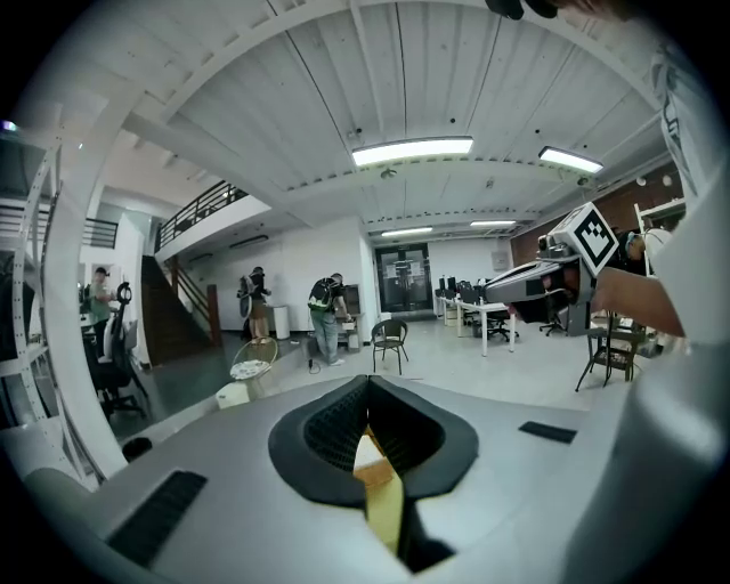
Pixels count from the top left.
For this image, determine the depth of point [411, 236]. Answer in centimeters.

485.9 centimeters

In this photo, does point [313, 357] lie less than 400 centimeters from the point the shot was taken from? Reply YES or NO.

YES

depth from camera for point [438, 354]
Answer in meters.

2.633 meters

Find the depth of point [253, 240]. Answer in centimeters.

329.7 centimeters

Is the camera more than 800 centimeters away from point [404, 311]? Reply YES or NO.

NO

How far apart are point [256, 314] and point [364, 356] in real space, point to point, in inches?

93.4 inches

